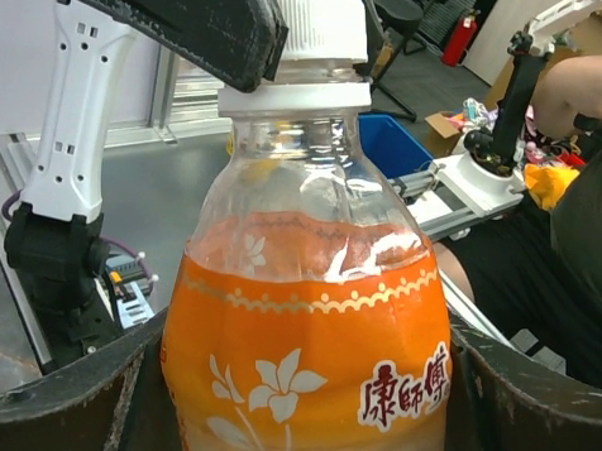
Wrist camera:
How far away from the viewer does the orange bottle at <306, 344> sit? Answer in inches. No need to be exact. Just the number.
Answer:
3
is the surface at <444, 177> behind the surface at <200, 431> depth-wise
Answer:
yep
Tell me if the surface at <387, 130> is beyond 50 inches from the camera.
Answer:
yep
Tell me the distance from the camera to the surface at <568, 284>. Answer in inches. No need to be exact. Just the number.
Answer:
36
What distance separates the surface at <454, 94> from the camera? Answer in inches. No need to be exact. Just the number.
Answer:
140
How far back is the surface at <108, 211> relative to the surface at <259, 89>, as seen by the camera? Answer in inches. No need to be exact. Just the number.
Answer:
24
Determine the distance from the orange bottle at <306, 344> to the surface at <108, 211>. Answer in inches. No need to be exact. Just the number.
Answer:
27
